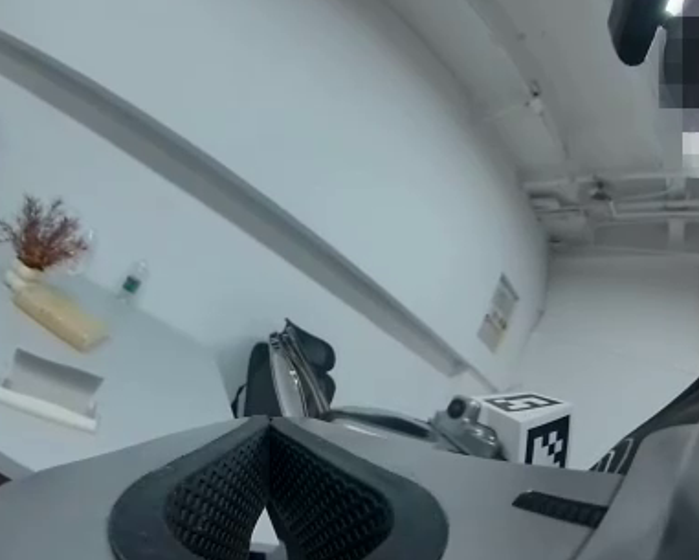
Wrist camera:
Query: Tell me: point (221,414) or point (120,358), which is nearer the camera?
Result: Point (120,358)
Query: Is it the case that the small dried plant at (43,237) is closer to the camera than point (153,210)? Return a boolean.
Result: True
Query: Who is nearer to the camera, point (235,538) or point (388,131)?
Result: Point (235,538)
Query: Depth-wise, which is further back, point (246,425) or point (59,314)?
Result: Point (59,314)
